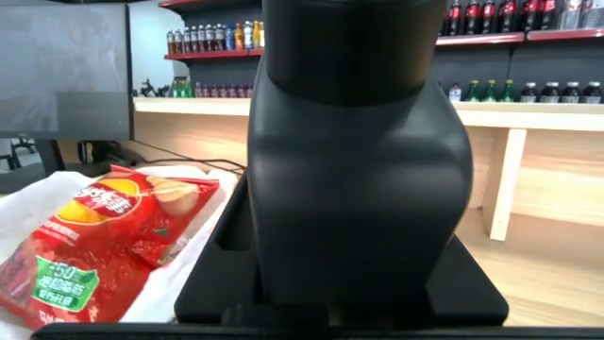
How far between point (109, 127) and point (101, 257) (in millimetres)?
414

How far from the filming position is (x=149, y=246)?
322 millimetres

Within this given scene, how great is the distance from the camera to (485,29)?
5.035 ft

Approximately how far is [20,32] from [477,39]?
1730mm

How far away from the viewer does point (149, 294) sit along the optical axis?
260mm

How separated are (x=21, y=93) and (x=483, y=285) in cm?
83.5

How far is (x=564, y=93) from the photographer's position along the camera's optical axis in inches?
53.24

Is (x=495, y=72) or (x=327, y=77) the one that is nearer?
(x=327, y=77)

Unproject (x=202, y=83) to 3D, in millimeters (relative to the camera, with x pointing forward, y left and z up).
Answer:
(2152, 694, 598)

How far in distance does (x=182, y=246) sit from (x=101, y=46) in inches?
19.07

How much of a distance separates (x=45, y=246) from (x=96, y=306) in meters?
0.069

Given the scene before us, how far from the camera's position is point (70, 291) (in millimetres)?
256

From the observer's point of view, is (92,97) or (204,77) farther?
(204,77)

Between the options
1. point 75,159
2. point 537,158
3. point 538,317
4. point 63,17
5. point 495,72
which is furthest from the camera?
point 495,72

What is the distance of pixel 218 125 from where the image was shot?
0.649 meters

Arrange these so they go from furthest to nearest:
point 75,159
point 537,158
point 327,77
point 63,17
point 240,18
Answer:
point 240,18
point 75,159
point 63,17
point 537,158
point 327,77

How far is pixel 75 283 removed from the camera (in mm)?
259

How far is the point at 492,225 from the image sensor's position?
1.326 feet

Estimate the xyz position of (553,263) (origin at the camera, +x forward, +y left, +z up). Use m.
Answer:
(0.350, -0.287, -0.107)

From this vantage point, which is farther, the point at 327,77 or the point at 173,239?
the point at 173,239

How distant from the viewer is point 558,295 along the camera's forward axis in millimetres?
304

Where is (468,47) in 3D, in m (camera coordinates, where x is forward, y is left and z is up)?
(1.614, -0.876, 0.639)

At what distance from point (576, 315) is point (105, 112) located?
2.497 ft
